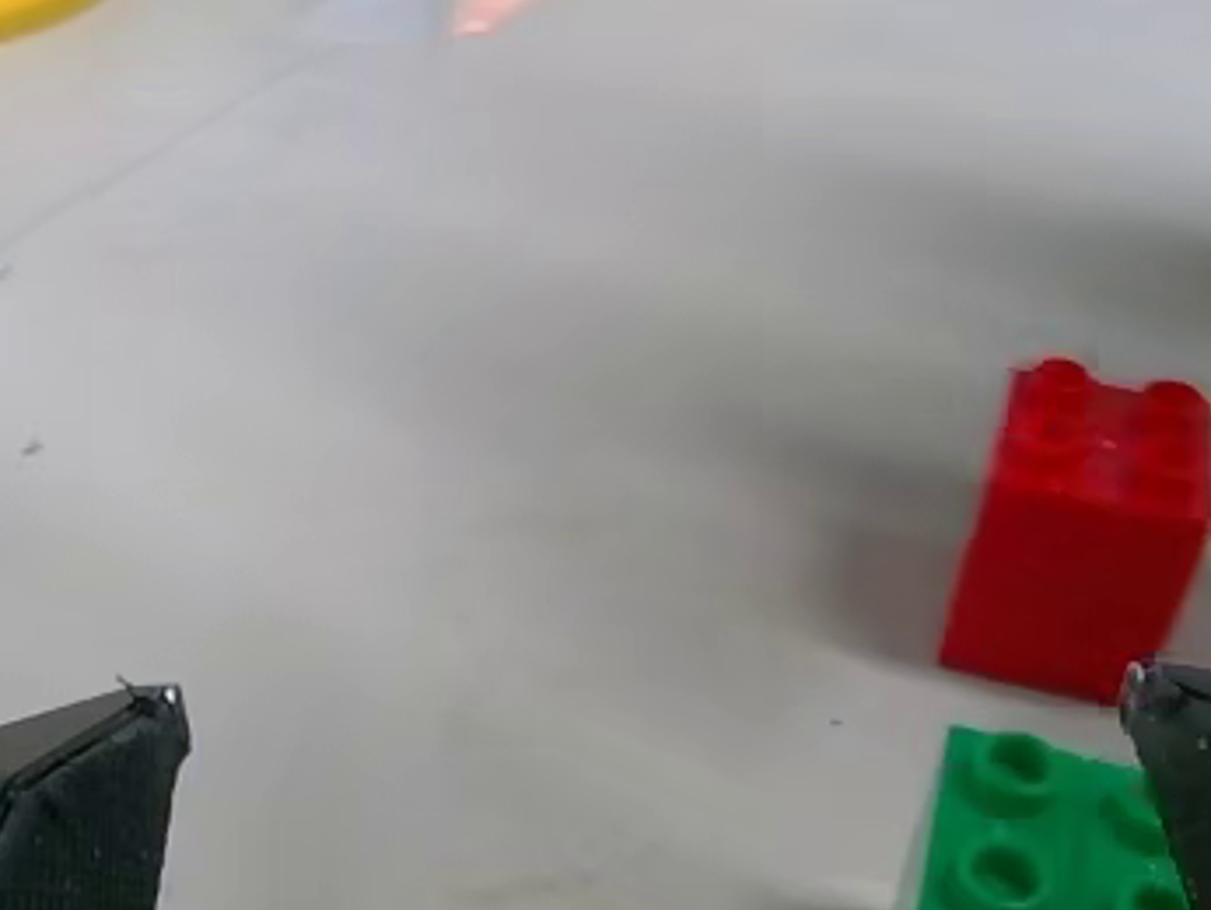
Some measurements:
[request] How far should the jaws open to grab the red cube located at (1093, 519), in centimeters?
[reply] 3.0 cm
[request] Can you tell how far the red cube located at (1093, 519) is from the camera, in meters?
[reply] 0.195 m
